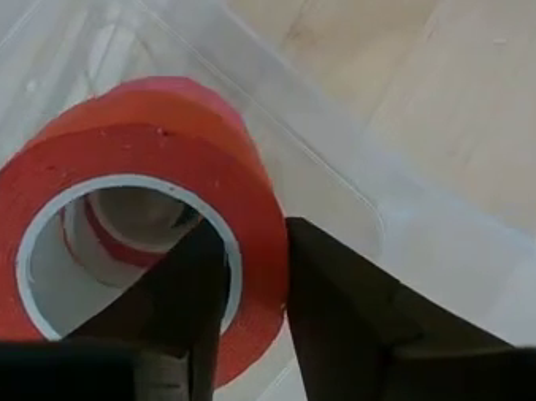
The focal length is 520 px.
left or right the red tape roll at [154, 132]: left
